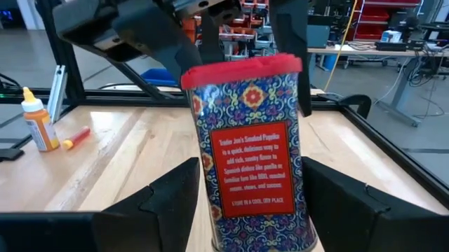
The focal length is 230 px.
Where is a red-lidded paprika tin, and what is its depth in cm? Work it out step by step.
Pixel: (242, 91)
Edges: (202, 160), (299, 151)
Apparent span = sqrt((299 - 202)^2 + (160 - 151)^2) = 97 px
Actual span: about 3.7 cm
Depth = focal length * actual span / apparent span = 230 * 3.7 / 97 = 8.8 cm
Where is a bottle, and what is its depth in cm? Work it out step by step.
Pixel: (36, 115)
Edges: (25, 87), (50, 150)
Apparent span = sqrt((50 - 25)^2 + (150 - 87)^2) = 68 px
Actual span: about 12.0 cm
Depth = focal length * actual span / apparent span = 230 * 12.0 / 68 = 40.6 cm
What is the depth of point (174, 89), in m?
0.72
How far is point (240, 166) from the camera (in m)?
0.09
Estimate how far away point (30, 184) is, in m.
0.35
